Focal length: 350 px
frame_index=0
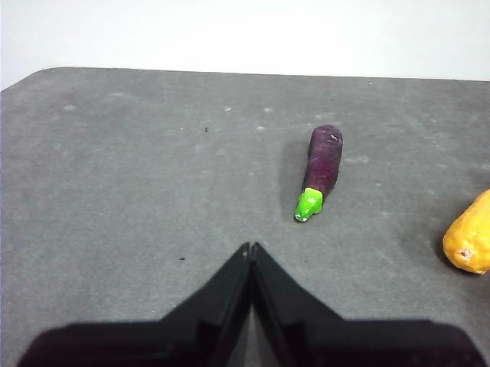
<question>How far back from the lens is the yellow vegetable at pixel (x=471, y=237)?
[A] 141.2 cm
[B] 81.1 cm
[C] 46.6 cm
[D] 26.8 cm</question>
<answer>D</answer>
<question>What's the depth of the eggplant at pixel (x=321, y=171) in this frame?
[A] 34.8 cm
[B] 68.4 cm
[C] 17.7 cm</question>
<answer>A</answer>
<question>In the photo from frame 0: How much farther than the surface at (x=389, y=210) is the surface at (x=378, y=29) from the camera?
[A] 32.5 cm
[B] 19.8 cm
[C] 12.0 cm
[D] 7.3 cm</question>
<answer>A</answer>
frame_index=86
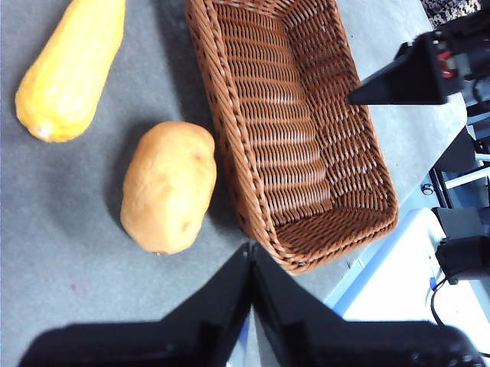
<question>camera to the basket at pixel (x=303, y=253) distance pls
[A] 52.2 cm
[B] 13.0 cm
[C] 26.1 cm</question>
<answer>C</answer>
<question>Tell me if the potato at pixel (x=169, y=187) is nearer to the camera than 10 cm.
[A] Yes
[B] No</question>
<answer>B</answer>
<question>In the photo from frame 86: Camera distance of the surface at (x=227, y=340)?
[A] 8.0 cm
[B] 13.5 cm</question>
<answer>A</answer>
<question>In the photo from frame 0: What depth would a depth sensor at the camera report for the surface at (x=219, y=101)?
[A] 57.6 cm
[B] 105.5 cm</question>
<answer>A</answer>
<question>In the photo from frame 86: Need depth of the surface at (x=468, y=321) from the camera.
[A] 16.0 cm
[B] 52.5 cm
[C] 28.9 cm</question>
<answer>B</answer>
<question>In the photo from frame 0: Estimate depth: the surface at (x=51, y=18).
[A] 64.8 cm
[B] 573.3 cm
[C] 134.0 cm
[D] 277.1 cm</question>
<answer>A</answer>
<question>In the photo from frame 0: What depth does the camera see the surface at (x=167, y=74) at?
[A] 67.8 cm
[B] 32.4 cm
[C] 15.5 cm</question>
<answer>A</answer>
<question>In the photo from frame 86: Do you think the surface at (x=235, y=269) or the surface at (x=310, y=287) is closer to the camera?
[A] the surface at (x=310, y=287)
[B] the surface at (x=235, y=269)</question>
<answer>B</answer>
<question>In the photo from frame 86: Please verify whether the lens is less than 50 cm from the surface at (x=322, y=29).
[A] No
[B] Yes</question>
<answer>B</answer>
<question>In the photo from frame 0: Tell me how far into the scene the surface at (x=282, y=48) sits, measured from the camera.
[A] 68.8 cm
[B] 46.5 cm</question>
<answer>A</answer>
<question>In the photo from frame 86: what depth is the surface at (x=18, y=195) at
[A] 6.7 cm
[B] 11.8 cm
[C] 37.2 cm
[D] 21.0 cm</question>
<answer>D</answer>
